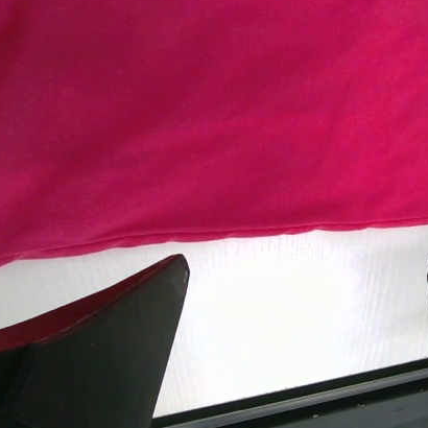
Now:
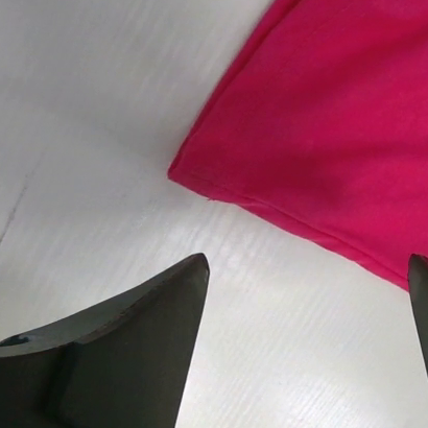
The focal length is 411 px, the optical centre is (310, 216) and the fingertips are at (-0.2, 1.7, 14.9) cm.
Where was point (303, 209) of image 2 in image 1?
[63, 237]
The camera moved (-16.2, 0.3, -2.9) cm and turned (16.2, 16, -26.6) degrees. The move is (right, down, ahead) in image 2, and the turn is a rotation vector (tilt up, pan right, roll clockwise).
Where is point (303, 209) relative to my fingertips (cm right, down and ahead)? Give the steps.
Same point in image 1: (63, 237)
Lens distortion: small
Without the rotation = (63, 237) rotated by (-16.2, -16, 26.6) degrees = (-140, 196)
Shift in x = -140 - 303 = -443 px
Pixels from centre = -140 - 310 = -450 px
Depth = (focal length * move right - pixels from centre * move ahead) / shift = (411 * (-16.2) - (-450) * (-2.9)) / (-443) = (-6658.2 - 1305) / (-443) = -7963.2 / (-443) = 18.0 cm
Right of the camera = (x - centre x) * depth / focal length = (303 - 310) * 18.0 / 411 = -0.3 cm
Down from the camera = (y - centre y) * depth / focal length = (209 - 216) * 18.0 / 411 = -0.3 cm
From the fingertips = (right, down, depth) - fingertips = (-0.3, -0.3, 18.0) - (-0.2, 1.7, 14.9) = (-0.1, -2.0, 3.1) cm
Between the fingers? no
